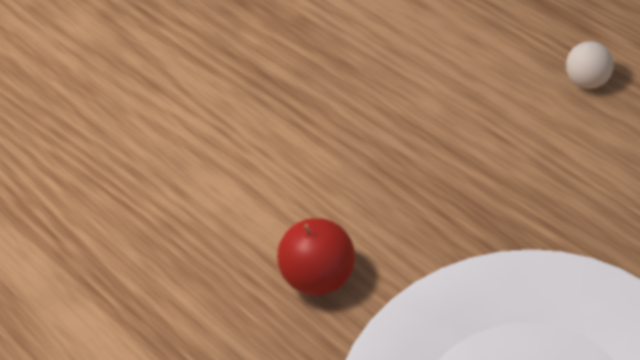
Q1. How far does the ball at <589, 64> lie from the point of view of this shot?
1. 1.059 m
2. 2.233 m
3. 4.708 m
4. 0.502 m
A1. 1

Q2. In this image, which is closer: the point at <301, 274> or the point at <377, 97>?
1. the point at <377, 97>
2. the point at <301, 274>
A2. 2

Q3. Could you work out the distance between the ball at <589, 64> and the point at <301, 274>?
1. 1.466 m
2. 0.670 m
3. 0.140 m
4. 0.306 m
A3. 4

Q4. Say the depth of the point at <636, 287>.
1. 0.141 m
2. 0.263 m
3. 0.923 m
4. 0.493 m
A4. 3

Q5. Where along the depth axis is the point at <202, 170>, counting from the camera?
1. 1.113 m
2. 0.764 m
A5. 1

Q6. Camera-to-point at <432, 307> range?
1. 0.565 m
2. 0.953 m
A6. 2

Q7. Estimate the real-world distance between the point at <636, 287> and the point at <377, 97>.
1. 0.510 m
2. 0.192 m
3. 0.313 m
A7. 3

